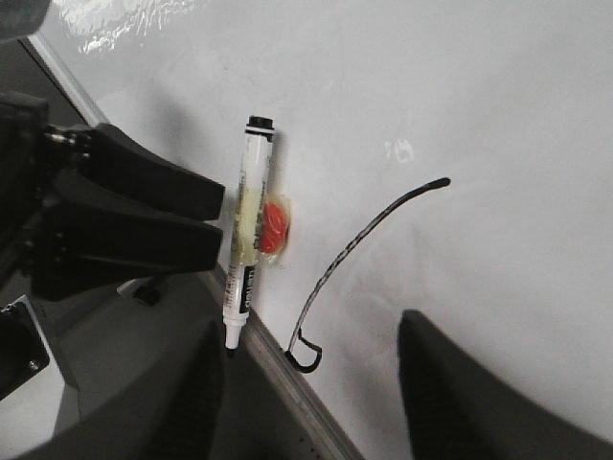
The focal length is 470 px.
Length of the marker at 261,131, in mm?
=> 143
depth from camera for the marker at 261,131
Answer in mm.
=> 249
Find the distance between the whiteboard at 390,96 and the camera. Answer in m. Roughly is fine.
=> 0.23
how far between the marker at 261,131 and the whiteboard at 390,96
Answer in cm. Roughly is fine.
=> 7
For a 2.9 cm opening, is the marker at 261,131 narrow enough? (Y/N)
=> Y.
